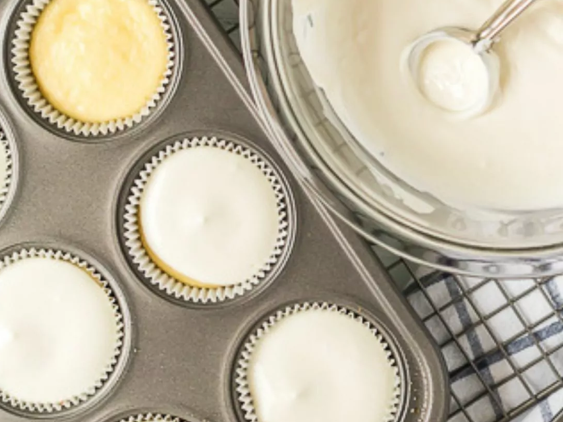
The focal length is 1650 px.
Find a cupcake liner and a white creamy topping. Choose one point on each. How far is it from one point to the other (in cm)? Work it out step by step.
Cupcake liner: pixel (165, 277), depth ≈ 67.1 cm
White creamy topping: pixel (44, 331), depth ≈ 67.4 cm
Offset across the image ≈ 5.5 cm
Depth offset = 67.4 - 67.1 = 0.3 cm
Straight-line distance = √(offset across the image² + depth offset²) = √(5.5² + 0.3²) = 5.5 cm
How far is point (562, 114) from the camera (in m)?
0.58
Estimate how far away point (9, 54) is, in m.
0.66
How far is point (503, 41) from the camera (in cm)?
57.4
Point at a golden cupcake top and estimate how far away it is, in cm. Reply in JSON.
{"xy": [99, 53], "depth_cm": 66.7}
